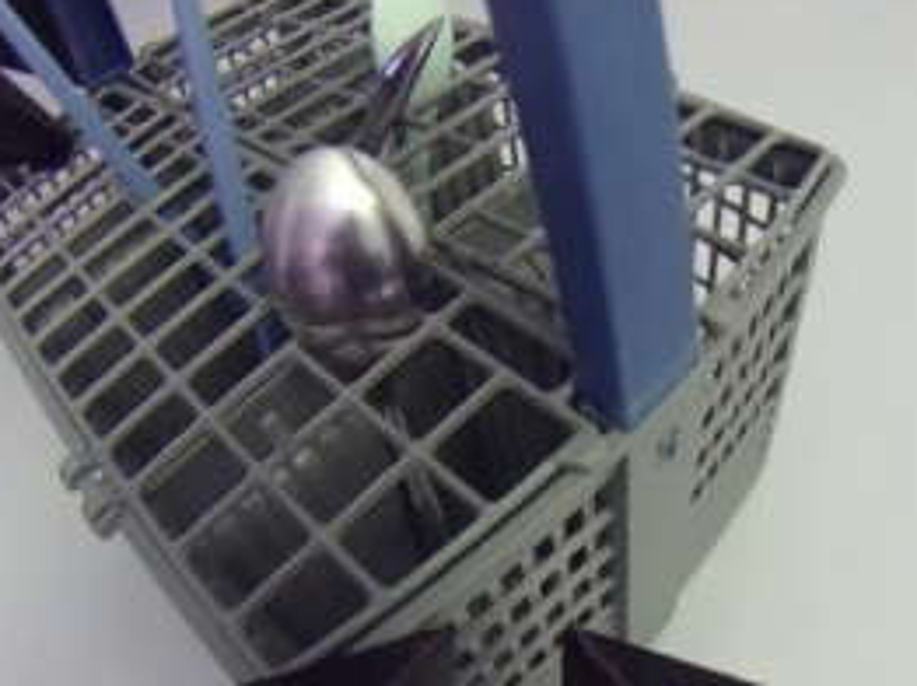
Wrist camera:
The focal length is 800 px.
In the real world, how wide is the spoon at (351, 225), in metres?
0.028m

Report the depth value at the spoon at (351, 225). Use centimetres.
12.3cm

